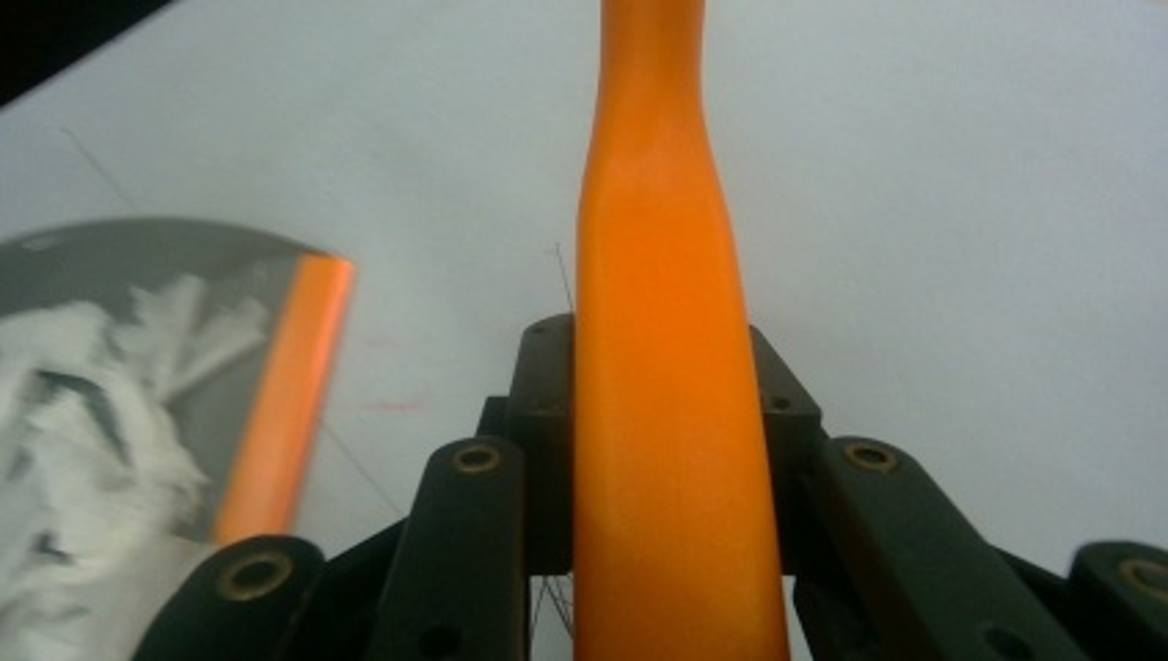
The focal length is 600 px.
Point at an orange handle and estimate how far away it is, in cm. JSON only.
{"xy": [679, 576], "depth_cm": 6.5}
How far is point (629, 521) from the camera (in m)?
0.07
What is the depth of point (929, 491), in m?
0.07
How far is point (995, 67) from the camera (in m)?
0.21
